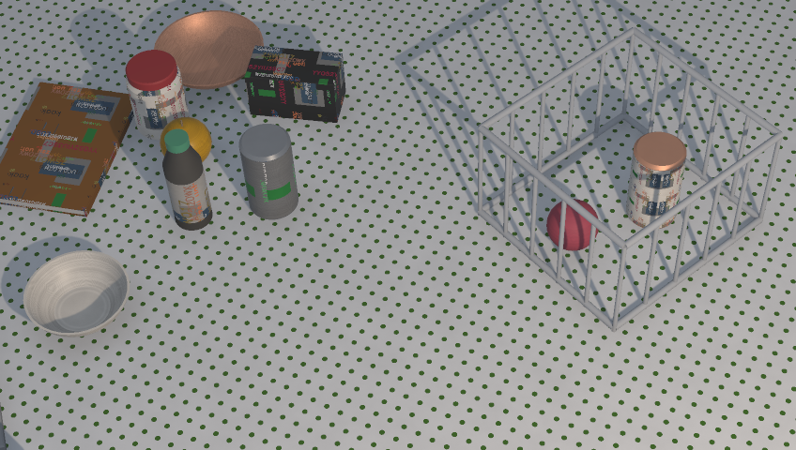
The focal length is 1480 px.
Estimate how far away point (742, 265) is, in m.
1.873
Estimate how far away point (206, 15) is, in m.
2.163
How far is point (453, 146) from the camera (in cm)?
202.3
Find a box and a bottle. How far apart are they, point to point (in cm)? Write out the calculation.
Box: at (296, 83), depth ≈ 201.2 cm
Bottle: at (186, 182), depth ≈ 187.1 cm
Offset across the image ≈ 18.9 cm
Depth offset = 201.2 - 187.1 = 14.1 cm
Straight-line distance = sqrt(offset across the image^2 + depth offset^2) = sqrt(18.9^2 + 14.1^2) = 23.6 cm
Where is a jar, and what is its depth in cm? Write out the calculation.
Pixel: (155, 91)
Edge pixels: (146, 50), (165, 125)
Size in pixels = sqrt((165 - 146)^2 + (125 - 50)^2) = 77 px
True size ≈ 10.4 cm
Distance from the camera = focal length * true size / size in pixels = 1480 * 10.4 / 77 = 199.9 cm
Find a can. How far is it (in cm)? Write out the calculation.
Pixel: (655, 177)
Edge pixels: (630, 177), (681, 183)
Size in pixels = sqrt((681 - 630)^2 + (183 - 177)^2) = 51 px
True size ≈ 6.3 cm
Distance from the camera = focal length * true size / size in pixels = 1480 * 6.3 / 51 = 182.8 cm
